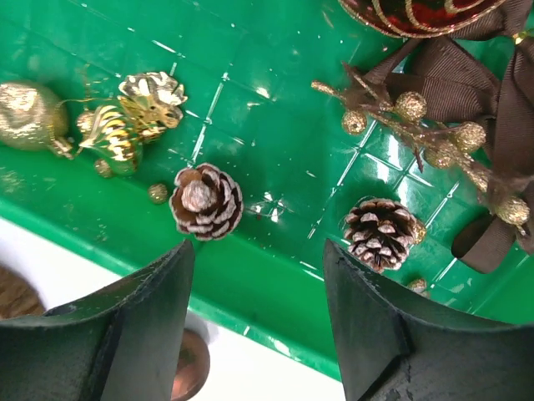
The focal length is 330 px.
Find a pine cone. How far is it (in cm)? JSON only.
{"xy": [206, 200], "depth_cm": 16.2}
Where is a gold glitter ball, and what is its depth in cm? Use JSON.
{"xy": [410, 104], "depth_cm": 14.1}
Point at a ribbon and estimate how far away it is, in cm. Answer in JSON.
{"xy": [460, 91], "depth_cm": 14.9}
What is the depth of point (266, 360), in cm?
24.1
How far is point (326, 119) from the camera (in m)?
0.173
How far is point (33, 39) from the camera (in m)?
0.178
